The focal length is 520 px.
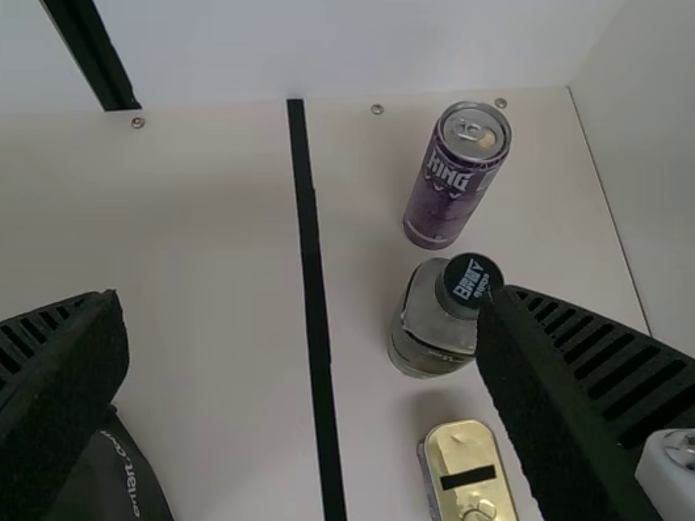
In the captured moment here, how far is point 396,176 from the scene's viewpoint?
1.752ft

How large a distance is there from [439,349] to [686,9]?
346mm

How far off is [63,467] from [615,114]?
1.859ft

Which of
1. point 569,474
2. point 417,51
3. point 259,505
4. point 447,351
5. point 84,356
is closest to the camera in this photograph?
point 569,474

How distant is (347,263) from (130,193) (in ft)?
0.742

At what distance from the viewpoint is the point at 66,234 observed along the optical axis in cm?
48.7

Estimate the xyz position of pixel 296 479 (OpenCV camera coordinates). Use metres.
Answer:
(-0.042, 0.179, 0.416)

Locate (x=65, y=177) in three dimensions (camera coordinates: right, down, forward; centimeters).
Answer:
(-28.3, -8.3, 51.0)

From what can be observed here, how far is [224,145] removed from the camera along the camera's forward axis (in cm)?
53.6

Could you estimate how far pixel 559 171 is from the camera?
0.549 metres

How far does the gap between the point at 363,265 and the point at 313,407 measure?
0.457 feet

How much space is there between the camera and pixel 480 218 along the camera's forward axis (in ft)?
1.709

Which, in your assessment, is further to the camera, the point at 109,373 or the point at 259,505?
the point at 259,505

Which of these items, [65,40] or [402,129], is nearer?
[65,40]

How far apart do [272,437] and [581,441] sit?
39.2 cm

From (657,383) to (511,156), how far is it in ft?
1.676

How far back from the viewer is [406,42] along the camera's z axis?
1.674ft

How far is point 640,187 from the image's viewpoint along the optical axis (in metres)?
0.489

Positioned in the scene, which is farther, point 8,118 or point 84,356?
point 8,118

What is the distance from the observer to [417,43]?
0.512m

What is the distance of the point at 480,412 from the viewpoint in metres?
0.447

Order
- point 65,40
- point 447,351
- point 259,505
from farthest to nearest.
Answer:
point 65,40, point 259,505, point 447,351

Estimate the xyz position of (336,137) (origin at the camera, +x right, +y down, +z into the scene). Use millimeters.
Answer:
(-11, -130, 549)
